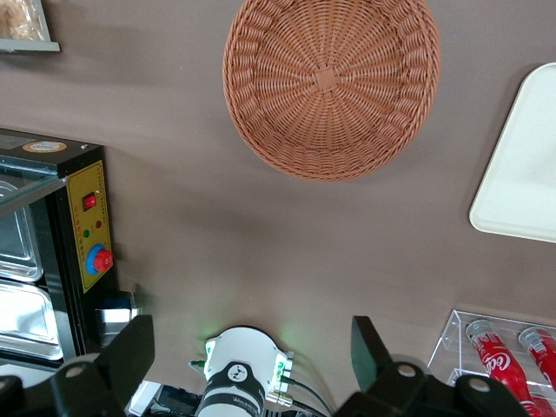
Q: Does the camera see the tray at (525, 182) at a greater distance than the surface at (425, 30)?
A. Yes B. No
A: A
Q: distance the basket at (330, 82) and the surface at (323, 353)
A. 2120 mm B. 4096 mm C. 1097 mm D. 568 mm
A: D
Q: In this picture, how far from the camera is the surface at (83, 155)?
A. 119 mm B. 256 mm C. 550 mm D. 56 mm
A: C
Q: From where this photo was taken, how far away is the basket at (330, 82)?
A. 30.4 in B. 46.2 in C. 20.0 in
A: C
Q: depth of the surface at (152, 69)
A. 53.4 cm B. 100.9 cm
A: A
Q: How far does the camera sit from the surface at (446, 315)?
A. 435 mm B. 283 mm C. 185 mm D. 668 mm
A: D
